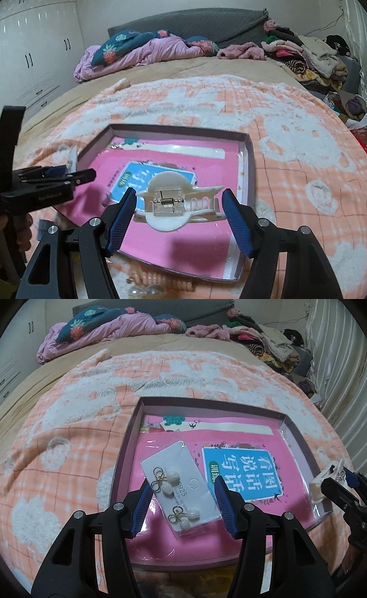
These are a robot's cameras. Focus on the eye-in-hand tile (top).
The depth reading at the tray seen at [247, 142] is 0.250 meters.
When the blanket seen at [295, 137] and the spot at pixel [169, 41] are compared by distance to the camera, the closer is the blanket seen at [295, 137].
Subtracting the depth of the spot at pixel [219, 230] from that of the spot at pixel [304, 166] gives 0.050 meters.
